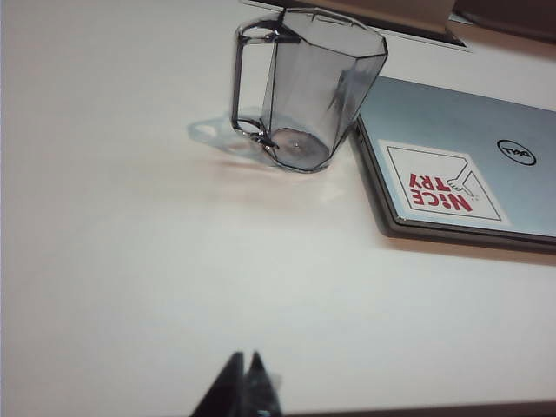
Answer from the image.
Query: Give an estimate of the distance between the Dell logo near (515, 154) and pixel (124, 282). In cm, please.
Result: It comes to 37 cm.
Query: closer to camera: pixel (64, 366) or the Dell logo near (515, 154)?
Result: That's pixel (64, 366).
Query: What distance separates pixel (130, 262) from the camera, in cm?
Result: It's 23 cm away.
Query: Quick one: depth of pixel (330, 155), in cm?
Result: Its depth is about 31 cm.
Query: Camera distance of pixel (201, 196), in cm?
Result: I'd estimate 28 cm.
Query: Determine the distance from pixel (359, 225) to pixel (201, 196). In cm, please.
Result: They're about 12 cm apart.
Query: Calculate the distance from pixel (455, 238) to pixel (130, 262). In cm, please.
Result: About 23 cm.
